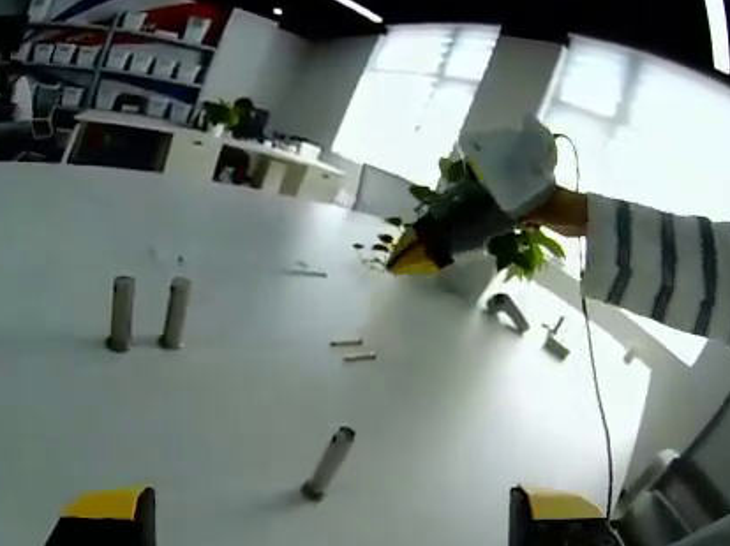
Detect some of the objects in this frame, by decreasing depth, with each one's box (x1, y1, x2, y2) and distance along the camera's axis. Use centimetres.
white storage box: [169, 100, 192, 125]; 392.4 cm
white storage box: [183, 16, 212, 44]; 338.9 cm
white storage box: [95, 81, 122, 111]; 336.4 cm
white storage box: [129, 51, 155, 74]; 332.0 cm
white storage box: [106, 48, 130, 70]; 314.8 cm
white storage box: [60, 86, 85, 109]; 310.8 cm
white cabinet: [162, 130, 220, 181]; 244.5 cm
gray office chair: [353, 164, 418, 222]; 168.7 cm
gray metal cylinder: [159, 277, 190, 350]; 32.2 cm
gray metal cylinder: [106, 277, 136, 352]; 28.8 cm
gray metal cylinder: [302, 426, 356, 502]; 24.2 cm

